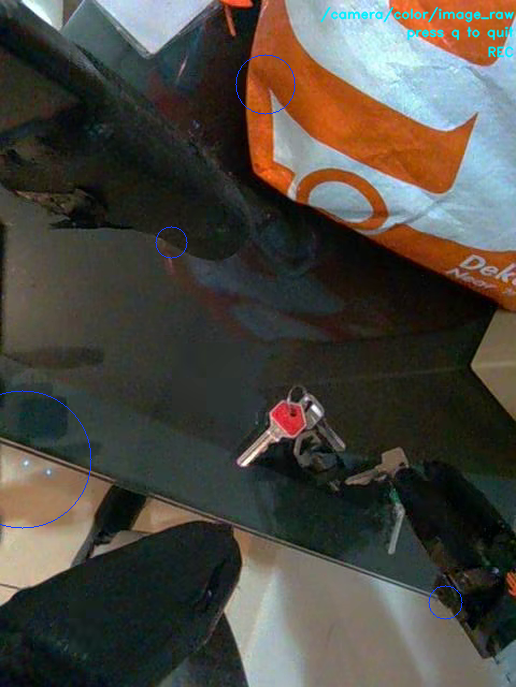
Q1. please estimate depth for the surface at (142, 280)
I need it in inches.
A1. 10.1 in

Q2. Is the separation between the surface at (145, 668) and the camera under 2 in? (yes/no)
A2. no

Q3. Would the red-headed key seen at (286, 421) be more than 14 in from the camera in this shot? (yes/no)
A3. no

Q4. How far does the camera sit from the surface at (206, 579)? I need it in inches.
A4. 3.3 in

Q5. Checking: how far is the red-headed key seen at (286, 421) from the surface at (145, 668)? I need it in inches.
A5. 8.3 in

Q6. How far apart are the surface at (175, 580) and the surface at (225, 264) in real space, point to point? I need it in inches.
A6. 8.6 in

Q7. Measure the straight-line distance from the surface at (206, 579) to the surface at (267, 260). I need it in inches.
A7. 9.1 in

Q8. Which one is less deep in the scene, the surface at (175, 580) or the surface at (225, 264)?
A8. the surface at (175, 580)

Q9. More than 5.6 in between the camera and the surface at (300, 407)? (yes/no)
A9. yes

